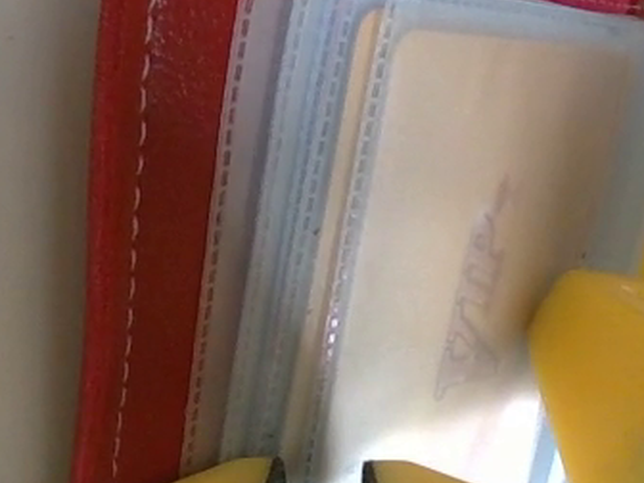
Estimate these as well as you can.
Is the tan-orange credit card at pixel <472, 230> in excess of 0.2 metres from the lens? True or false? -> False
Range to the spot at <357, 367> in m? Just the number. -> 0.094
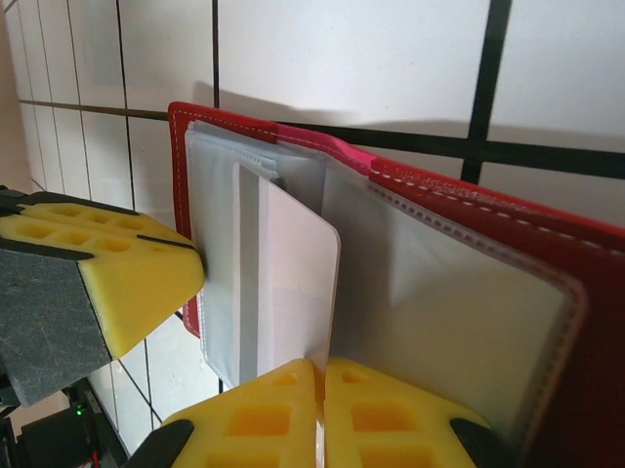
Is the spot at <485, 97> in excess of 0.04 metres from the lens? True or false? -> True
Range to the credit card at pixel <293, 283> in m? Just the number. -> 0.097
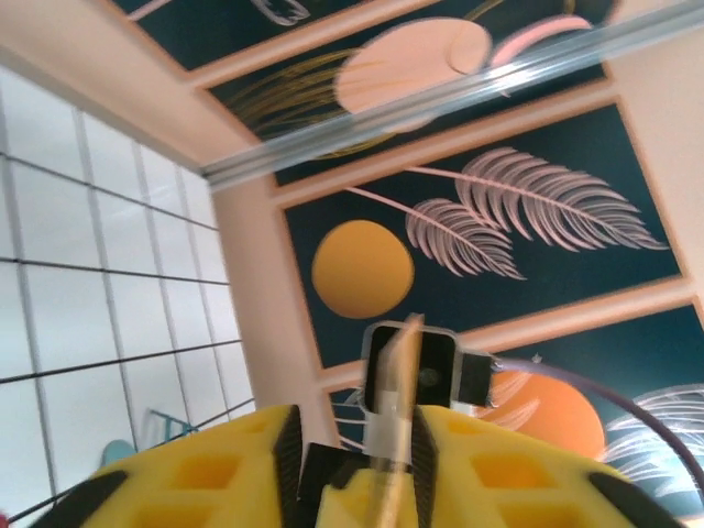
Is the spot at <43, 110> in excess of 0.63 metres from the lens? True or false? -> False
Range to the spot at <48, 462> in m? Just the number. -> 0.351
